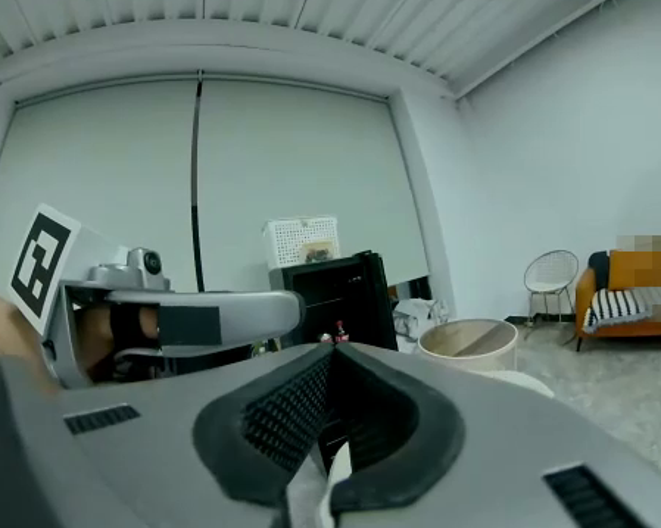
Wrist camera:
Input: Determine the distance from the spot at pixel (439,134) to the spot at pixel (464,109). I need it in metres.
Output: 0.84
Input: Distance from camera to the spot at pixel (476,159): does it exceed 5 m? (yes/no)
Output: no
Input: Is the spot at pixel (220,94) or is the spot at pixel (439,134) the farther one from the camera?
Output: spot at pixel (439,134)
Input: Which is closer to the camera if you compare the spot at pixel (429,211) and the spot at pixel (237,202)?
Output: spot at pixel (237,202)
Input: Determine the distance from the spot at pixel (237,202) to the spot at pixel (220,94). I need it in metres.
Output: 0.88
Input: Give me the range from the camera to the spot at pixel (376,56). I need it in metres.
Output: 1.51
Input: Report the depth value at the spot at pixel (464,109). I need it in metres.
Output: 2.07
